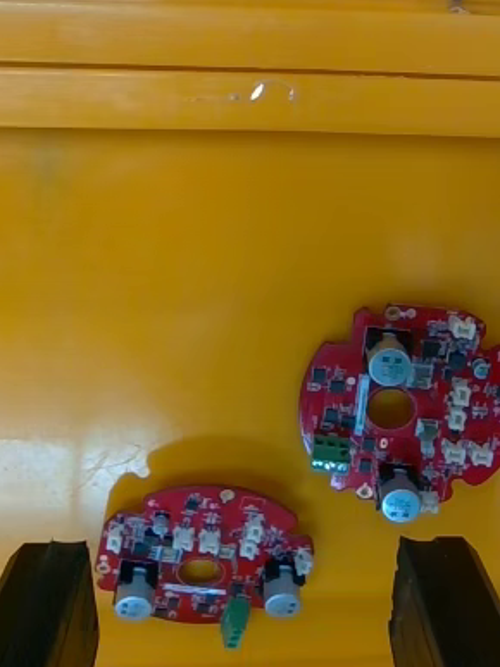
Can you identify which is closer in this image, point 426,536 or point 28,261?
point 28,261

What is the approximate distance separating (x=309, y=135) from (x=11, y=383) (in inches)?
6.03

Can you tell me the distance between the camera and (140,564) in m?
0.31

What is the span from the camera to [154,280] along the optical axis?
0.26m

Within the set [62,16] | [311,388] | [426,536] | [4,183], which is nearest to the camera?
[62,16]

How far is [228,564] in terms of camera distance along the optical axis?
31.1 centimetres

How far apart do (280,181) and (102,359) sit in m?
0.10

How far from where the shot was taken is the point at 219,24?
0.16 metres

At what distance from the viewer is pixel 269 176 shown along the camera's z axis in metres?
0.24

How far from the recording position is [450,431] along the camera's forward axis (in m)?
0.28

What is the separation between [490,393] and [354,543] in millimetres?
100

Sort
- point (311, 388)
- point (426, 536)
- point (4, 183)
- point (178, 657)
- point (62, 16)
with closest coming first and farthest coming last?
point (62, 16), point (4, 183), point (311, 388), point (426, 536), point (178, 657)

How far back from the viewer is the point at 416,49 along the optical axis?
0.17 m

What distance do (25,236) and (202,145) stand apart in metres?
0.07

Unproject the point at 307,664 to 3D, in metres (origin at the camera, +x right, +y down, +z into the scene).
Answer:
(0.029, 0.162, 0.358)

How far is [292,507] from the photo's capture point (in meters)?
0.31

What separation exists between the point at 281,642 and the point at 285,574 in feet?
0.20

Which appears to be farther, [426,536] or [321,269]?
[426,536]

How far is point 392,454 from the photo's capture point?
293 millimetres

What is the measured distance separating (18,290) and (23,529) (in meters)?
0.12

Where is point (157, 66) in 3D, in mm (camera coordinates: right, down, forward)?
(-23, -67, 164)

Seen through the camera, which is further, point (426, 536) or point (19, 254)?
point (426, 536)

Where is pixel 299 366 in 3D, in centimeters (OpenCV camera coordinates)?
(2.0, 1.3, 28.1)
